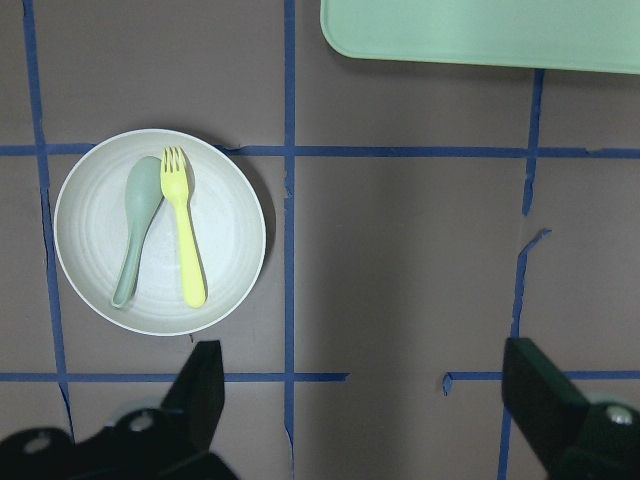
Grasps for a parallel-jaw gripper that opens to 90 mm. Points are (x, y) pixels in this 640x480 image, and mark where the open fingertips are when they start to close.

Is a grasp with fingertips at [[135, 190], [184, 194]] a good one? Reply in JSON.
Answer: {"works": false, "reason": "too_narrow"}

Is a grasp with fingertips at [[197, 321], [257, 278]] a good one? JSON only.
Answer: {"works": false, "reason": "too_narrow"}

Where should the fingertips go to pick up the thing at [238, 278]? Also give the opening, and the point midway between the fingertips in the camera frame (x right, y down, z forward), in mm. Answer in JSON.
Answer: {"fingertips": [[119, 218], [167, 222]], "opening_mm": 47, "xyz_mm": [-182, -17, 460]}

